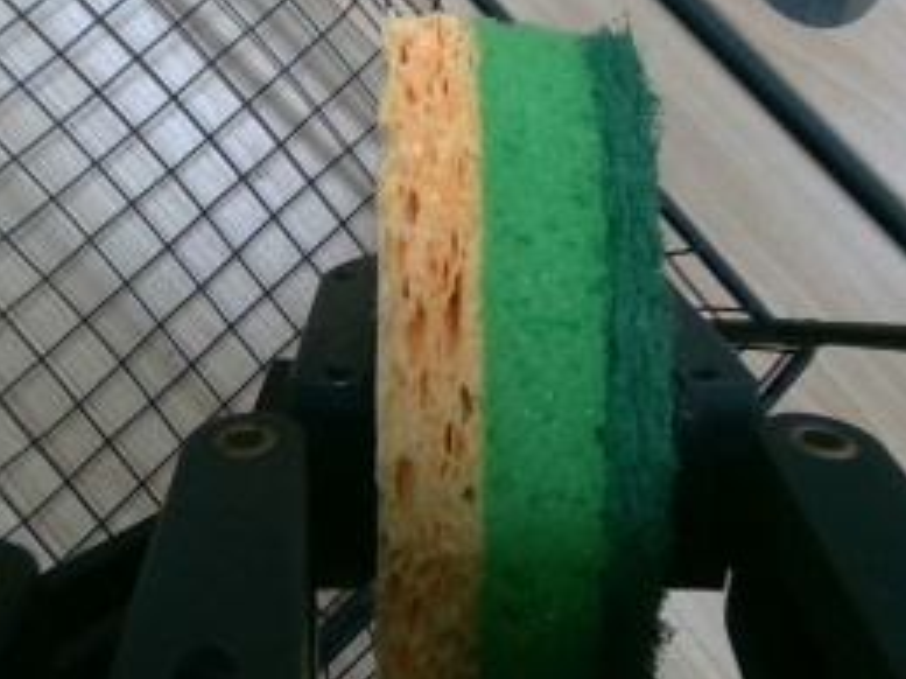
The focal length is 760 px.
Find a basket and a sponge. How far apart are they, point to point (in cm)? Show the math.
Basket: pixel (33, 68), depth ≈ 18.5 cm
Sponge: pixel (526, 323), depth ≈ 6.7 cm
Difference across the image ≈ 11.8 cm
Depth difference = 18.5 − 6.7 = 11.8 cm
Distance = √(difference across the image² + depth difference²) = √(11.8² + 11.8²) = 16.7 cm
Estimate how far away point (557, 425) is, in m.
0.07
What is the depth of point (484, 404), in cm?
6.6
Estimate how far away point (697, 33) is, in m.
0.08
